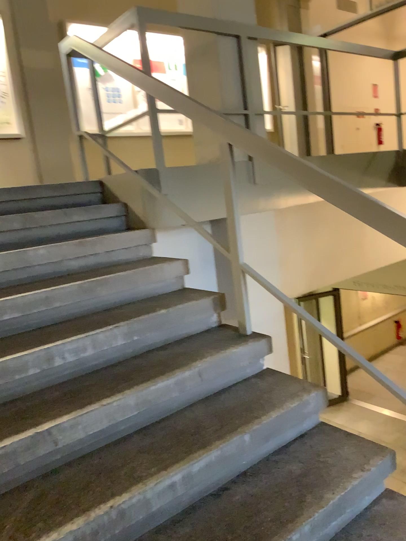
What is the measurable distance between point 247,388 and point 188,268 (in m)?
1.58

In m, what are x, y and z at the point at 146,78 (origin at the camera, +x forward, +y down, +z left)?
(2.38, -0.99, 0.30)

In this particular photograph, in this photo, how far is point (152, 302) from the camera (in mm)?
2205

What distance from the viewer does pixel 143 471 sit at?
1.38m

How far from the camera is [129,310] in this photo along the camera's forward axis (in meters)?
2.08

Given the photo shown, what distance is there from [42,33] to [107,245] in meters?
1.49

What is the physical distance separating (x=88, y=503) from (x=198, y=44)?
274 centimetres

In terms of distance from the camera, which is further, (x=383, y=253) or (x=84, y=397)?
(x=383, y=253)

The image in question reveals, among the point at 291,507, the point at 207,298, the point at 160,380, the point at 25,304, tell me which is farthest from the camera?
the point at 207,298

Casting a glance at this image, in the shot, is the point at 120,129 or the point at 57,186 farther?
the point at 120,129

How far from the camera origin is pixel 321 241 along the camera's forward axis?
424 centimetres

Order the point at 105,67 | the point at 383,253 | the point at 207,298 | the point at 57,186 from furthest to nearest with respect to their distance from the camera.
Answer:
the point at 383,253 → the point at 57,186 → the point at 105,67 → the point at 207,298

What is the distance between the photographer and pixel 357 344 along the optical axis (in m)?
4.14

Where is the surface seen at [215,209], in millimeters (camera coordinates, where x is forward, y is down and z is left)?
(2951, -363, -90)

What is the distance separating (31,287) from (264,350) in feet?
3.67

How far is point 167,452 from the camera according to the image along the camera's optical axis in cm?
148

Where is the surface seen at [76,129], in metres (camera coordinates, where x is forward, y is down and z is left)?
(3.01, -0.91, 0.84)

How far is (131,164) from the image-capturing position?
128 inches

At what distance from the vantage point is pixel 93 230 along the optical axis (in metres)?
2.66

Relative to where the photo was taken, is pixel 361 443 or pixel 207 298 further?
pixel 207 298

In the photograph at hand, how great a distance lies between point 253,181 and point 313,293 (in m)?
1.35

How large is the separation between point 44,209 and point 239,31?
1730 millimetres

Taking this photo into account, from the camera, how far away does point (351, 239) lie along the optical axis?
4.49 meters
